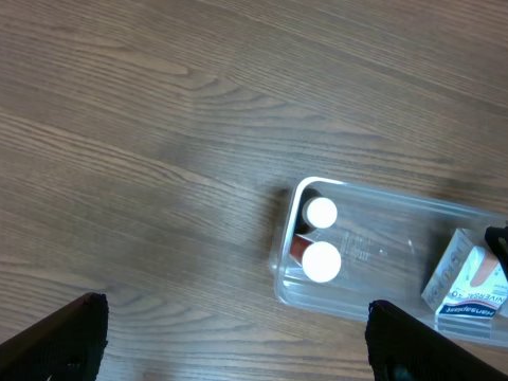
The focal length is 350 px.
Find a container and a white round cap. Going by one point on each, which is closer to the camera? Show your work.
Container: at (391, 231), depth ≈ 45.3 cm
White round cap: at (321, 259), depth ≈ 29.7 cm
Depths: 29.7 < 45.3
Closer: white round cap
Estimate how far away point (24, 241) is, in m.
0.403
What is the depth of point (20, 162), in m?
0.404
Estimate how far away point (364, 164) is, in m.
0.451
